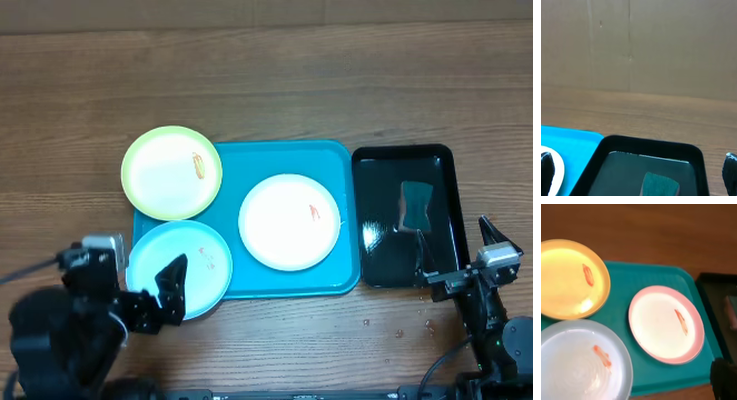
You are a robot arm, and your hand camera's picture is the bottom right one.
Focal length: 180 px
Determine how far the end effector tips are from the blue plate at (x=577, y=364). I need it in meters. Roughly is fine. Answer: 0.24
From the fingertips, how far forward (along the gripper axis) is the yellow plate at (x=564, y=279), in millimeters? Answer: 295
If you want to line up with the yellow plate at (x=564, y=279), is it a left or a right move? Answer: left
